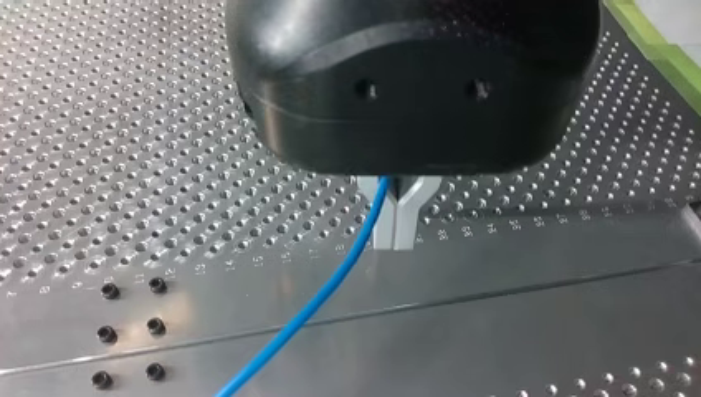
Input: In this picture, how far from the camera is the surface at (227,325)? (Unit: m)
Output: Around 0.329 metres
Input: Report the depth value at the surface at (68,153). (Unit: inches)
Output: Around 16.2 inches
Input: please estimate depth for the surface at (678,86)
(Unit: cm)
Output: Around 51.8 centimetres
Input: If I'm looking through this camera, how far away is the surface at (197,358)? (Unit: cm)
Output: Around 31.4 centimetres
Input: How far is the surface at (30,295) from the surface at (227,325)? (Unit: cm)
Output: Around 13.2 centimetres
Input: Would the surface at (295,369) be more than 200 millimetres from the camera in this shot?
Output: Yes
